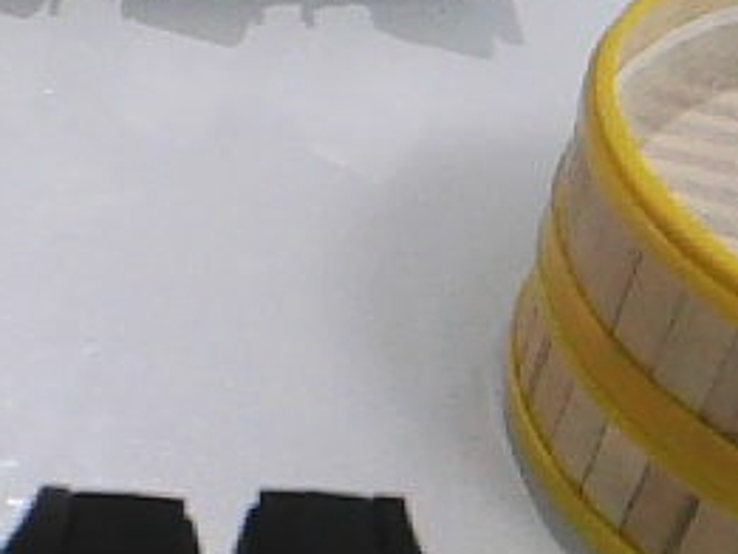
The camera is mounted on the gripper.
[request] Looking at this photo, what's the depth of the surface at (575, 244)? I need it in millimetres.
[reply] 433 millimetres
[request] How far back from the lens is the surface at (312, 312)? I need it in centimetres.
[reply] 52.2 centimetres
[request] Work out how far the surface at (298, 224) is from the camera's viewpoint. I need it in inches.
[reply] 21.9 inches
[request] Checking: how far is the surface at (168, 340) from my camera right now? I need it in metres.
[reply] 0.501 metres
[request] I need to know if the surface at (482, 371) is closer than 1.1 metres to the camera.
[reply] Yes
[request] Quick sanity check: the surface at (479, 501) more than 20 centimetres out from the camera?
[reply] Yes
